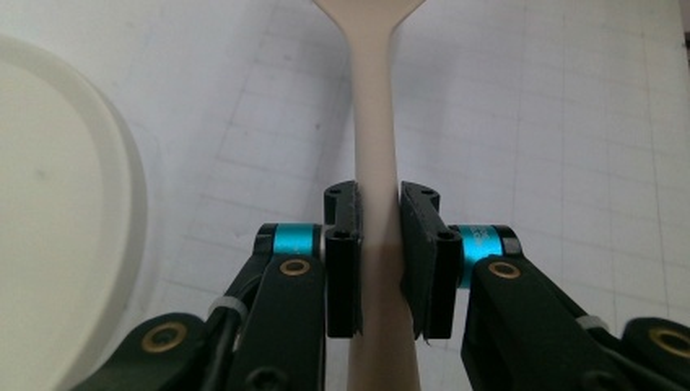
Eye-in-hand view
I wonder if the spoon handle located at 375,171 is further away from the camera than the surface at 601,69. no
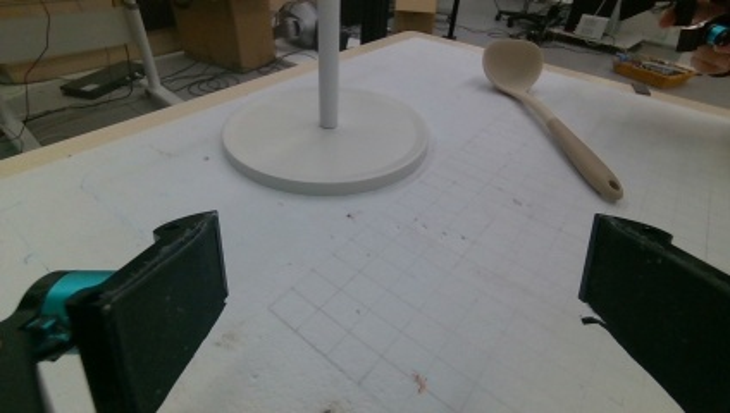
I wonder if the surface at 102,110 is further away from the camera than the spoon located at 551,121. yes
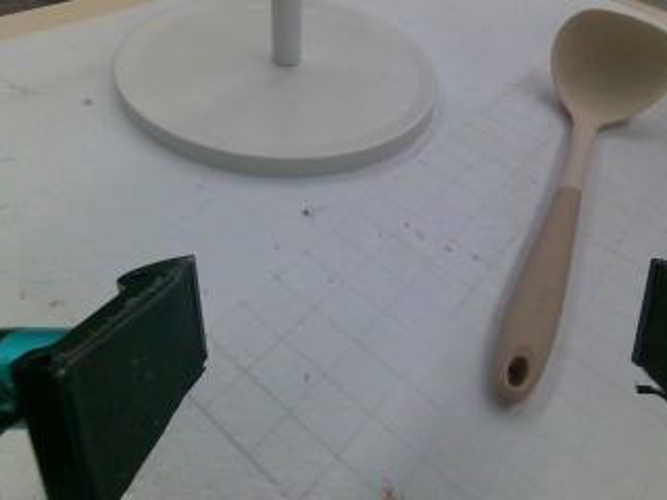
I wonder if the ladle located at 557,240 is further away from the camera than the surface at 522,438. yes
